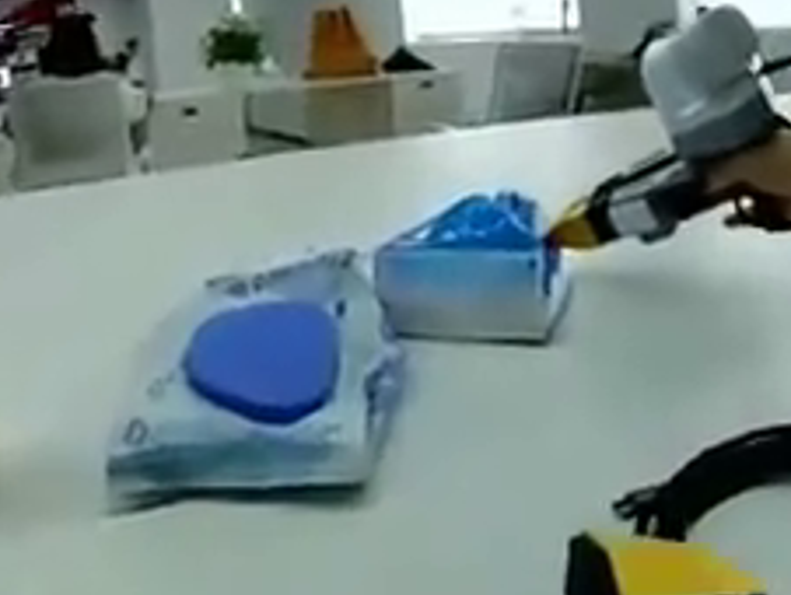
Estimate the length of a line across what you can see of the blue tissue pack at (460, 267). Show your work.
Physical size: about 10.8 cm
Edge pixels: (376, 267), (561, 267)
Apparent size = 561 - 376 = 185 px
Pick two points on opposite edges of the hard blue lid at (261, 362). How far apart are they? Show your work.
Physical size: about 7.7 cm
Edge pixels: (183, 362), (337, 362)
Apparent size = 337 - 183 = 154 px
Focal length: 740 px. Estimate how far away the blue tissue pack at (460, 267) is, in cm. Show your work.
Distance = focal length * physical size / apparent size = 740 * 10.8 / 185 = 43.2 cm
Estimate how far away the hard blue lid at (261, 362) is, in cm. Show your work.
Distance = focal length * physical size / apparent size = 740 * 7.7 / 154 = 37.0 cm
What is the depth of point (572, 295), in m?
0.457
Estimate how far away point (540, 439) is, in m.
0.296
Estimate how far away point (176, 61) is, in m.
5.318
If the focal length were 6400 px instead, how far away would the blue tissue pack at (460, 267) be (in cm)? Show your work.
Distance = focal length * physical size / apparent size = 6400 * 10.8 / 185 = 373.6 cm
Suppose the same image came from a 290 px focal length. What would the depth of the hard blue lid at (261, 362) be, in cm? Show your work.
Distance = focal length * physical size / apparent size = 290 * 7.7 / 154 = 14.5 cm
